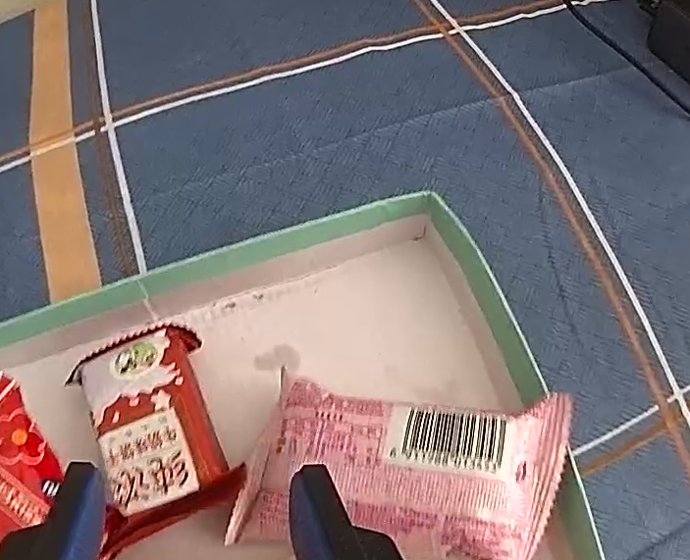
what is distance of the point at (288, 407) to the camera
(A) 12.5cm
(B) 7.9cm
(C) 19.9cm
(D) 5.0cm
(C)
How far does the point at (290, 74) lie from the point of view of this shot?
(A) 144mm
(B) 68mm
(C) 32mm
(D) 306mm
(D)
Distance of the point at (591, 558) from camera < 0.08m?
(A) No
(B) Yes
(A)
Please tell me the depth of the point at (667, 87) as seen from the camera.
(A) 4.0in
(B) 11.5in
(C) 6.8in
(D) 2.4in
(B)
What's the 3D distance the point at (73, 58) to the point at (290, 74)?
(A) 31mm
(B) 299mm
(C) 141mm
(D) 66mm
(C)
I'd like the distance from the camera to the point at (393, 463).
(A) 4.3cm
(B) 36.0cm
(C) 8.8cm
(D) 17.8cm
(D)
